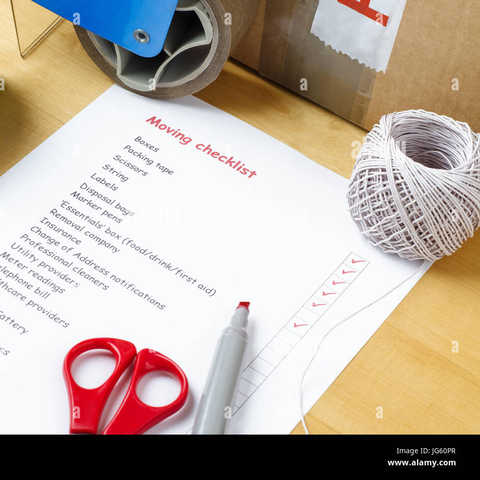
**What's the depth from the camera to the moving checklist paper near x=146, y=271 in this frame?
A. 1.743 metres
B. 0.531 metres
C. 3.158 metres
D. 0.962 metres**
B

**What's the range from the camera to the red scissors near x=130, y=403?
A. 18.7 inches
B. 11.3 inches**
A

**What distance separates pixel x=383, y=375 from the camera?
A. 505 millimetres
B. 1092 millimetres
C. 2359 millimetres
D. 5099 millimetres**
A

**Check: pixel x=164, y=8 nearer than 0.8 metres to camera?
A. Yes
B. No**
A

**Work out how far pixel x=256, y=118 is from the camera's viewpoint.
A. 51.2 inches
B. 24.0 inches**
B

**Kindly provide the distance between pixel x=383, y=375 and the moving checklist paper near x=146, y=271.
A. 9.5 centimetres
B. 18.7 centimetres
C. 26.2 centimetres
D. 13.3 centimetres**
D

